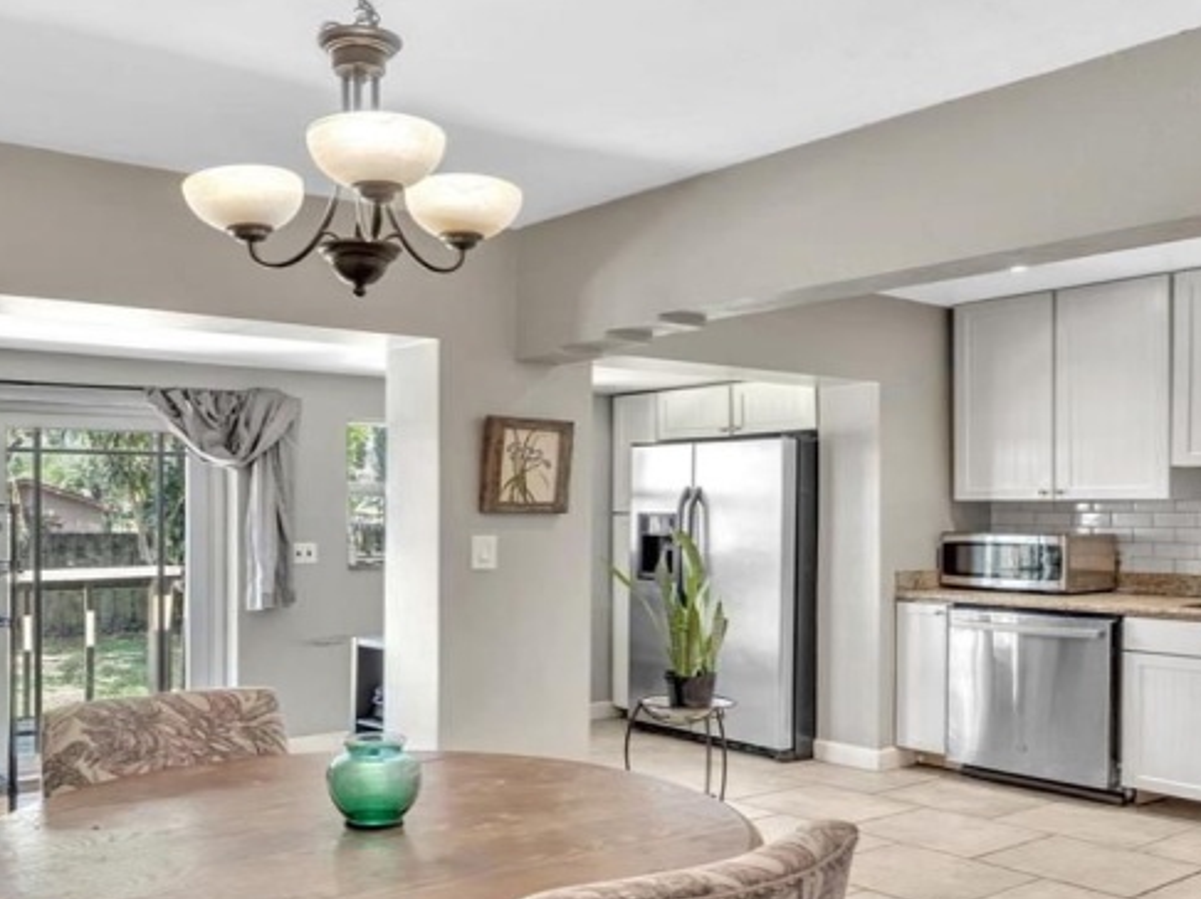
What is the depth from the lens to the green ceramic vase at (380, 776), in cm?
183.7
